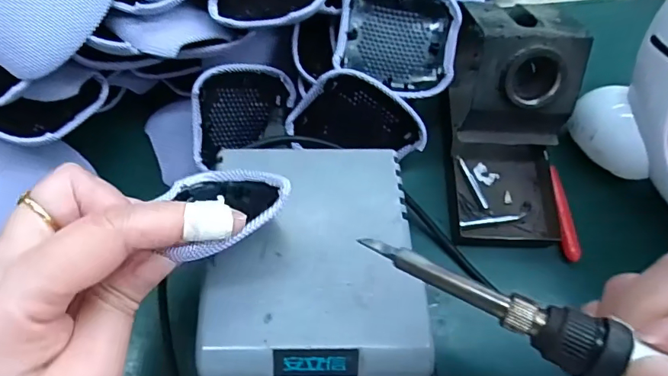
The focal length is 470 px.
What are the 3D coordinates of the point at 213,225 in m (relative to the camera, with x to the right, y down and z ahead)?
(-0.045, 0.014, 0.172)

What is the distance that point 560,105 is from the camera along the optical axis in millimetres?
329

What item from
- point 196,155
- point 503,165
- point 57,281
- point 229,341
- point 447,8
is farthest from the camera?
point 503,165

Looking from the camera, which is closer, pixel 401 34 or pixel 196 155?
pixel 196 155

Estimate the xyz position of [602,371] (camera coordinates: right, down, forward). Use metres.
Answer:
(0.082, 0.057, 0.155)

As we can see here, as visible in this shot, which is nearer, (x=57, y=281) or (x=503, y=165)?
(x=57, y=281)

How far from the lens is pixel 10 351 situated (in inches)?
5.48

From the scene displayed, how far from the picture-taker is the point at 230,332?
0.720ft

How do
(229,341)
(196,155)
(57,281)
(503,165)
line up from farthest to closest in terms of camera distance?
1. (503,165)
2. (196,155)
3. (229,341)
4. (57,281)

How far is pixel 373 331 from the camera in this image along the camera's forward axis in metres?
0.23

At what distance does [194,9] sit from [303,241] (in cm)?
16.9

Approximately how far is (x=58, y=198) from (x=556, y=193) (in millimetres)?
326

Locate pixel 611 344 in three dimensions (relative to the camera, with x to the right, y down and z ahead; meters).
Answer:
(0.085, 0.049, 0.155)

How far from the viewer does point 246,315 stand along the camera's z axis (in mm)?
224

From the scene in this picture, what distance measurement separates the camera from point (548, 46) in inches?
12.11

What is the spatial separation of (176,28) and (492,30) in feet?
0.65

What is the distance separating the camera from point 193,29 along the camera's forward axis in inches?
11.54

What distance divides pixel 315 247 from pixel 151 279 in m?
0.09

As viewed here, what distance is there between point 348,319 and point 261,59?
0.20 m

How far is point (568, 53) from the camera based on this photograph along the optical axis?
31.1 cm

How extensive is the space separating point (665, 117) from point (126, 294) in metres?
0.33

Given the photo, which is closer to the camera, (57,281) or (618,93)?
(57,281)

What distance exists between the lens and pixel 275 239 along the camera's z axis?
24.6 cm
